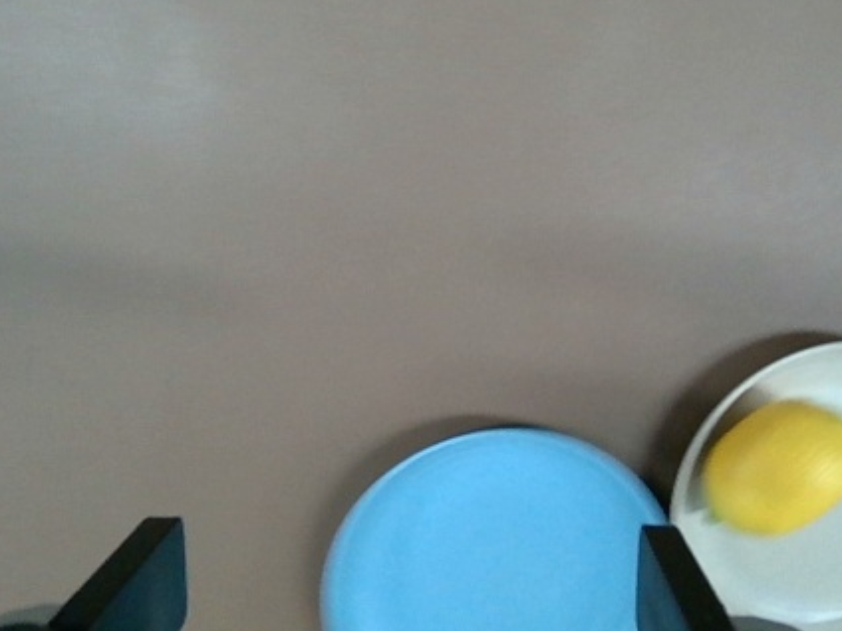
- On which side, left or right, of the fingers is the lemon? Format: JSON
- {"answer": "right"}
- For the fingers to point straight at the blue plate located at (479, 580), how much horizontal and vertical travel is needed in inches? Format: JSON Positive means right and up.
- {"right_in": 0.8, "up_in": -5.7}
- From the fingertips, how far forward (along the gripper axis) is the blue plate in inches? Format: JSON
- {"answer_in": 10.8}
